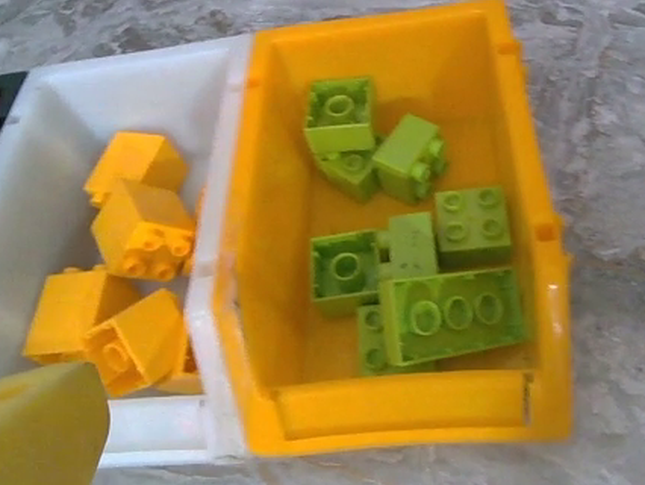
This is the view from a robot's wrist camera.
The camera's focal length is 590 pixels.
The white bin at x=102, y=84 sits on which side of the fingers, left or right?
left

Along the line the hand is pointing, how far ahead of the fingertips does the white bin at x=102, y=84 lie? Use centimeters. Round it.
22 cm

